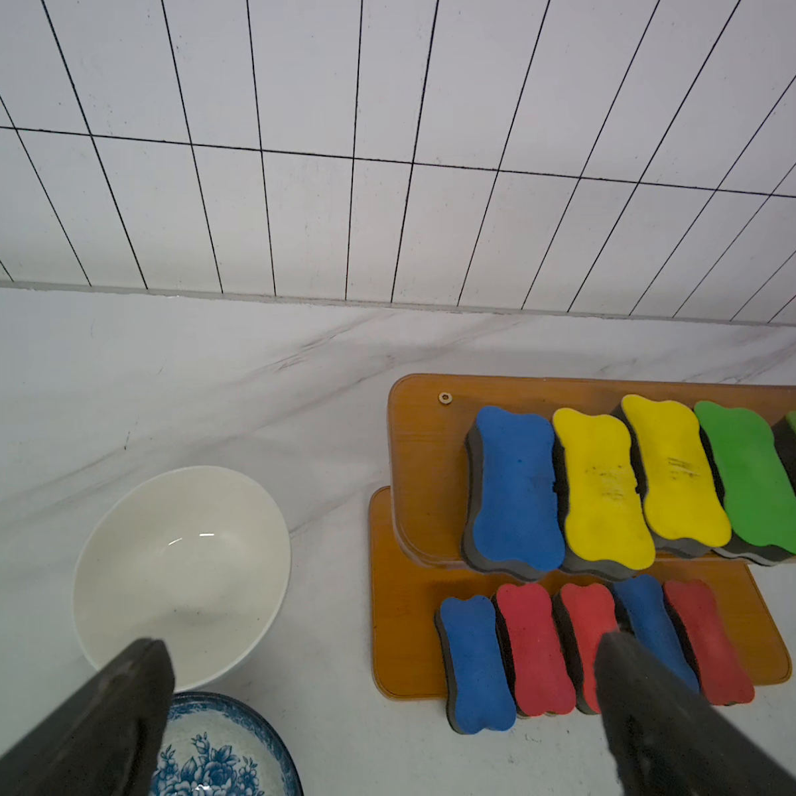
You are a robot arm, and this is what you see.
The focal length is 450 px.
What's the approach-axis offset to the blue-patterned dish at (x=225, y=755) from the fingertips? In centimeters, please. Tell me briefly. Roughly 7.2 cm.
From fingertips to the blue end eraser at (x=481, y=703), what's the distance? In centimeters, please. Tell me briefly. 20.7 cm away.
How far do the fingertips need to slide left or right to match up with the white bowl at (x=181, y=576)? In centimeters, please. Tell me briefly. Something like 12.5 cm left.
Compute the lateral displacement of the blue-patterned dish at (x=225, y=755) from the center of the fingertips. In centimeters, please. Tell me briefly. It's 7.8 cm left.
